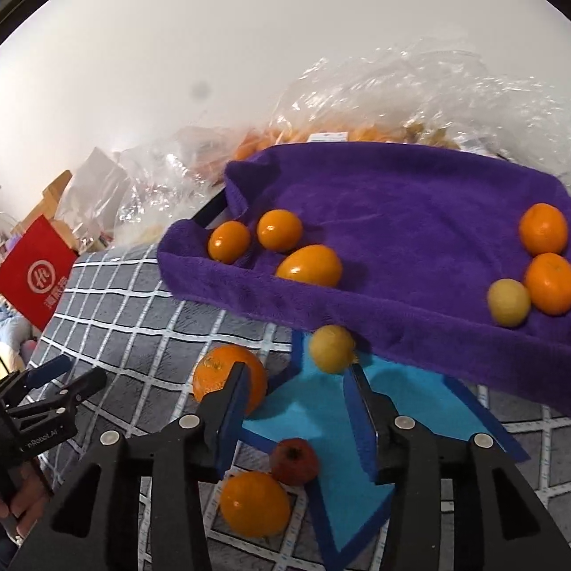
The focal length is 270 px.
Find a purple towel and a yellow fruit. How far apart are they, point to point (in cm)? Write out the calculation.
Purple towel: at (424, 212), depth ~ 20.3 cm
Yellow fruit: at (331, 349), depth ~ 13.2 cm
Offset in the image plane ~ 13.3 cm
Depth offset = 20.3 - 13.2 = 7.1 cm
Distance = sqrt(offset in the image plane**2 + depth offset**2) = sqrt(13.3**2 + 7.1**2) = 15.1 cm
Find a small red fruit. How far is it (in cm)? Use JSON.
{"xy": [293, 460], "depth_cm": 10.3}
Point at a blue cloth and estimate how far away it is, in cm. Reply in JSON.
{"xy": [415, 398], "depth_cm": 12.3}
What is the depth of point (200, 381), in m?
0.123
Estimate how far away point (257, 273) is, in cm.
15.0
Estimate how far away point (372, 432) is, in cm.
7.4
